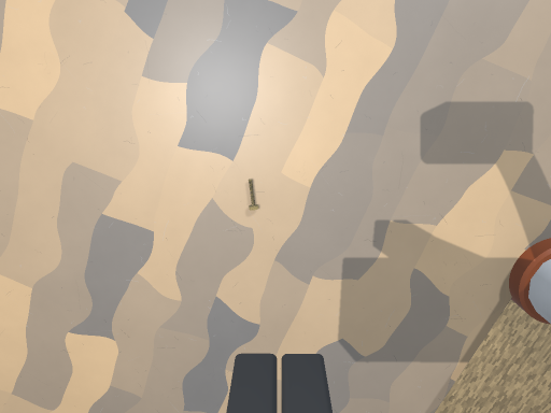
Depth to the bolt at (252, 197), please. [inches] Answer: ~14.1in
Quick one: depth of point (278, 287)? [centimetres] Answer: ~39.0cm
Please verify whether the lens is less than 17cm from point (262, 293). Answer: no
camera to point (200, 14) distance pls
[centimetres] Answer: ~32.0cm
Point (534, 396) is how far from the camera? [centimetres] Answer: ~140.9cm
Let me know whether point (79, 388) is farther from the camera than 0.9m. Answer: no
